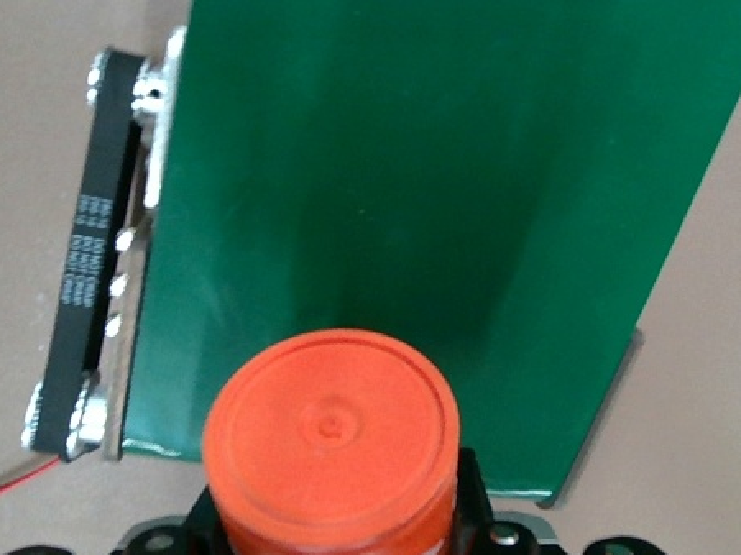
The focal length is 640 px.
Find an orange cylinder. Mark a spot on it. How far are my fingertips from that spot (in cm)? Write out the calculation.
Where the fingertips would meet: at (351, 482), depth ≈ 16.4 cm
Orange cylinder: at (332, 432), depth ≈ 11.6 cm
Forward = object depth - fingertip depth = 11.6 - 16.4 = -4.8 cm
Right of the fingertips ≈ 0.0 cm
Down from the fingertips ≈ -2.8 cm
Total distance = sqrt(forward^2 + right^2 + down^2) = sqrt((-4.8)^2 + 0.0^2 + (-2.8)^2) = 5.6 cm
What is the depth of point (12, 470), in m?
0.270
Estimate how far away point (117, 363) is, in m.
0.185
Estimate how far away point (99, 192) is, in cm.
18.5
